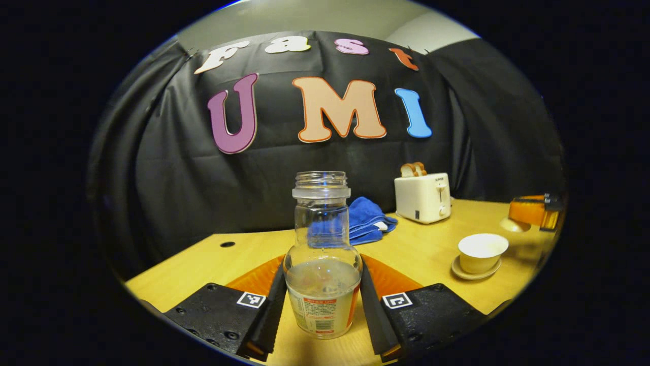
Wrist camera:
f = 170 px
Input: Hey, which is nearer the camera, point (327, 304) or point (389, 155)? Answer in JSON.
Output: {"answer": "point (327, 304)"}
Input: More than 32 cm between the camera and point (442, 116)? Answer in JSON.
Output: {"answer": true}
Input: Which is the more distant of point (449, 253) and point (229, 201)? Answer in JSON.
Output: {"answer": "point (229, 201)"}
